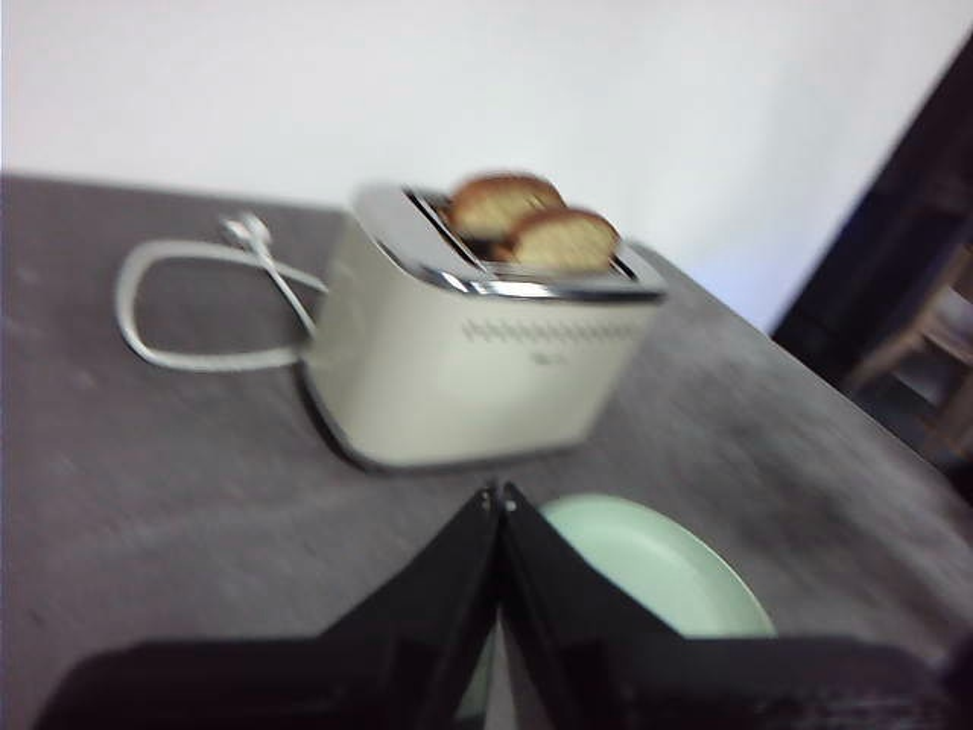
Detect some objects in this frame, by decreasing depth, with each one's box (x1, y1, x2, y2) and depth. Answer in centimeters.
- light green plate: [541, 494, 774, 637]; 54.5 cm
- bread slice: [447, 175, 564, 240]; 49.1 cm
- bread slice: [494, 208, 620, 271]; 47.7 cm
- cream toaster: [301, 186, 664, 468]; 44.8 cm

